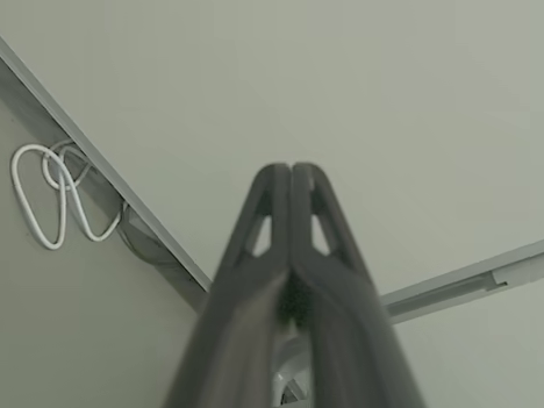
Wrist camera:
What's the z-distance of the spot at (x=160, y=160) from the camera?
A. 1307mm
B. 827mm
=> B. 827mm
What's the z-distance of the spot at (x=217, y=48) from the camera?
A. 711mm
B. 374mm
=> A. 711mm
What's the z-distance of the spot at (x=22, y=215) from the camera?
A. 769mm
B. 1300mm
C. 3713mm
D. 2197mm
=> A. 769mm
